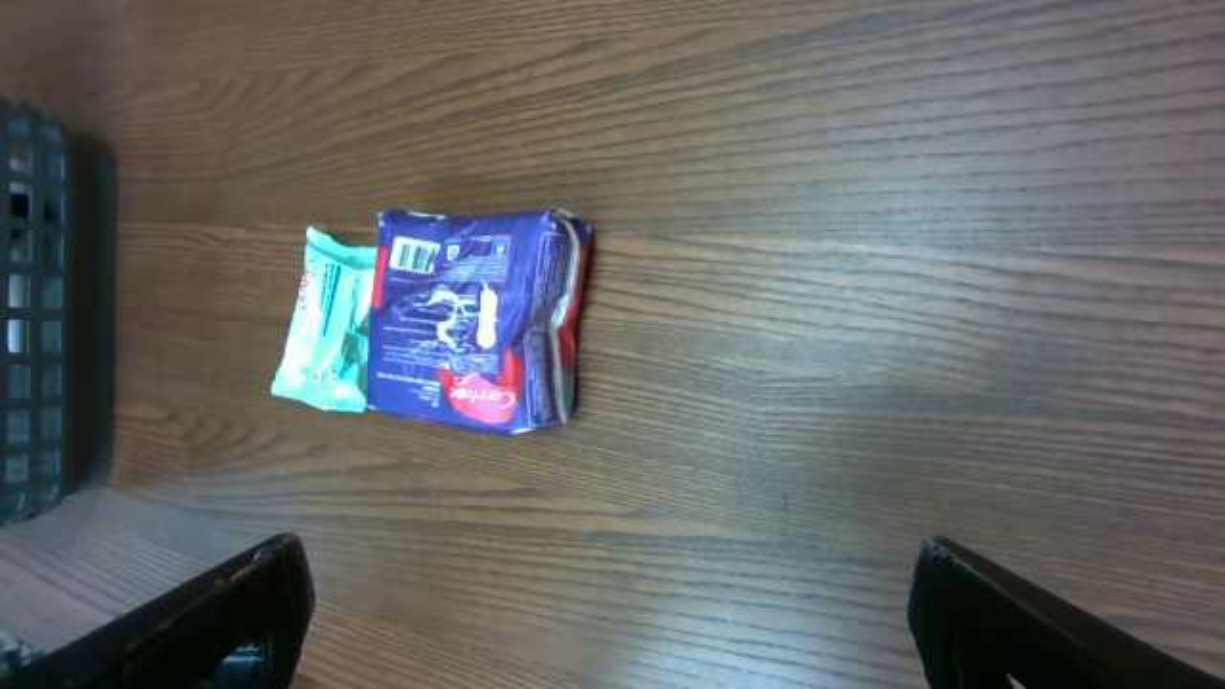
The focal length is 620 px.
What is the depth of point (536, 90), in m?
0.399
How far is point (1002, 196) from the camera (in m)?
0.299
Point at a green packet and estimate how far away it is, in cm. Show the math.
Pixel: (320, 374)
Opposite edges: (316, 406), (352, 247)
Apparent span = √((352 − 316)² + (406 − 247)²) = 163 px
Physical span ≈ 11.5 cm
Distance from the camera = focal length × physical span ÷ apparent span = 620 × 11.5 ÷ 163 = 43.7 cm
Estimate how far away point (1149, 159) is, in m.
0.277
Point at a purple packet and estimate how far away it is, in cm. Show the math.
Pixel: (479, 276)
Opposite edges: (466, 425), (486, 218)
Apparent span = √((486 − 466)² + (425 − 218)²) = 208 px
Physical span ≈ 11.9 cm
Distance from the camera = focal length × physical span ÷ apparent span = 620 × 11.9 ÷ 208 = 35.5 cm
